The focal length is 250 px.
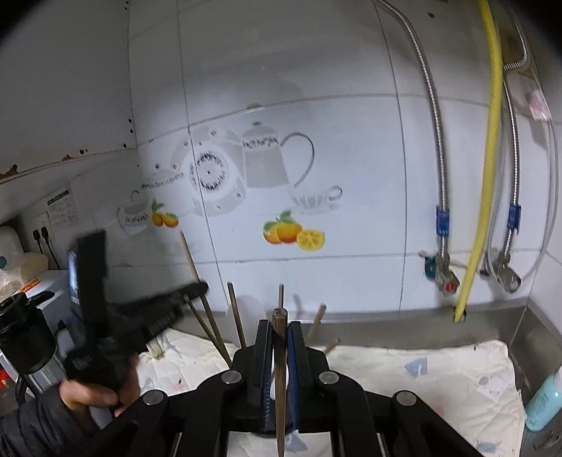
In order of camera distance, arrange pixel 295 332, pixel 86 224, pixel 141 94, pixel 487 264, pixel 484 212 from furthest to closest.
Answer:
pixel 86 224, pixel 141 94, pixel 487 264, pixel 484 212, pixel 295 332

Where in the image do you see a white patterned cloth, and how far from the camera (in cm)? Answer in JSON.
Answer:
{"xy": [441, 383], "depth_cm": 32.0}

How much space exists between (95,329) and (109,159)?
42.7cm

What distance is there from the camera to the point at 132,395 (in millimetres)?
160

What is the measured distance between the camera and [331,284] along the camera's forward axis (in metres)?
0.42

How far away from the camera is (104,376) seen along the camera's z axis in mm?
139

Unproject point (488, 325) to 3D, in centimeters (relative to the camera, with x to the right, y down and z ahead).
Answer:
(41.6, 17.5, 34.5)

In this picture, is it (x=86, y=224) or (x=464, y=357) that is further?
(x=86, y=224)

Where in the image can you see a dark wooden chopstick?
(280, 408)

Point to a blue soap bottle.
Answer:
(551,395)

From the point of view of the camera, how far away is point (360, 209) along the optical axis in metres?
0.37

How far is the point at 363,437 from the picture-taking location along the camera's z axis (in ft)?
0.15

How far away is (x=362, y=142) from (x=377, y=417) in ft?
1.14

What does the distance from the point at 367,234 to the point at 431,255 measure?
4.71 inches

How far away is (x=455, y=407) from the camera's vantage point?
0.26 m

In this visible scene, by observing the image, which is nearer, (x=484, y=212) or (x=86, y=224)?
(x=484, y=212)

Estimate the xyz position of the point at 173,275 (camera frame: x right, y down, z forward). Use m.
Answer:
(-0.226, 0.095, 0.488)

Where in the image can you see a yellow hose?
(490, 140)

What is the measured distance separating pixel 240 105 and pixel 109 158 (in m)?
0.30

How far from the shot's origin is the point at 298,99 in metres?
0.34

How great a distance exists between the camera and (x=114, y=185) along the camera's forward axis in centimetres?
44.8
